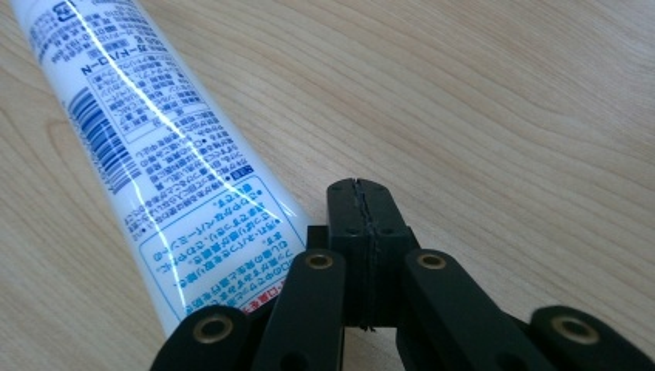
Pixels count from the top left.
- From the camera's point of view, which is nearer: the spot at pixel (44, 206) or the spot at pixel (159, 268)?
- The spot at pixel (159, 268)
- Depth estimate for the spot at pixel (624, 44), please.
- 15.9 centimetres
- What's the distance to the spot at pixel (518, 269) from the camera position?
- 11.9 centimetres
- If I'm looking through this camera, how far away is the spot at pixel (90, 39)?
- 10.0 centimetres
